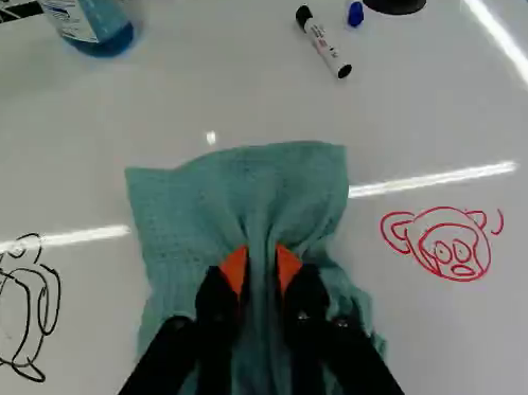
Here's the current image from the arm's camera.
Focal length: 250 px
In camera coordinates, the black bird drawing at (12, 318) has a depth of 0.200 m.
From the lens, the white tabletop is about 0.175 m away.
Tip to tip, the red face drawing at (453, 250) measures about 0.087 m.
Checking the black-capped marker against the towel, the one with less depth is the towel.
